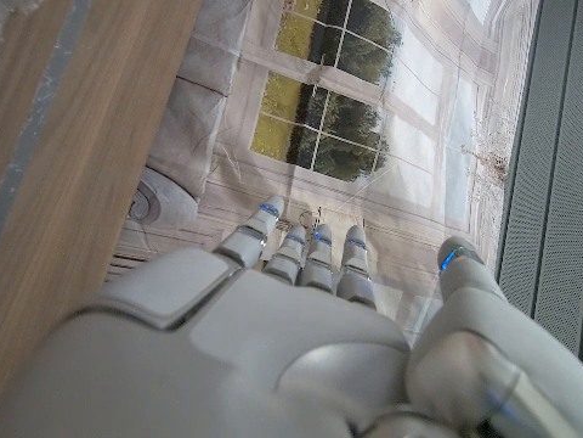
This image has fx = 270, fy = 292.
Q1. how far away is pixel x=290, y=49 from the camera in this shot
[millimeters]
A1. about 549 millimeters

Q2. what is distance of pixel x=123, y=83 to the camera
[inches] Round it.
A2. about 14 inches

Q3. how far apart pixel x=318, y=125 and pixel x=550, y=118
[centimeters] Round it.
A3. about 150 centimeters

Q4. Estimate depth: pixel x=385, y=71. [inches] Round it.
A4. about 22 inches

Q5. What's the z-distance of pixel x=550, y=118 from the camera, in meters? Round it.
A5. about 1.24 meters

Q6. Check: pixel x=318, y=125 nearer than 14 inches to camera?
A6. nope

